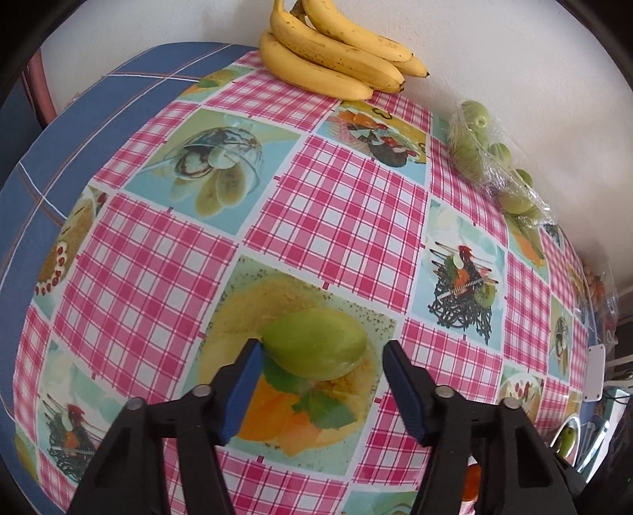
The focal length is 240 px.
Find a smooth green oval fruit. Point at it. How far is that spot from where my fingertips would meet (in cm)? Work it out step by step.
Where the fingertips would meet: at (320, 342), depth ≈ 13.1 cm
Smooth green oval fruit: at (317, 344), depth ≈ 11.3 cm
Ahead = object depth - fingertip depth = 11.3 - 13.1 = -1.8 cm
Right of the fingertips ≈ -0.1 cm
Down from the fingertips ≈ -0.4 cm
Distance = √(ahead² + right² + down²) = √((-1.8)² + (-0.1)² + (-0.4)²) = 1.8 cm
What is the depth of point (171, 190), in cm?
14.7
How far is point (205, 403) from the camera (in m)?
0.066
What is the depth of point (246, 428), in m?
0.116
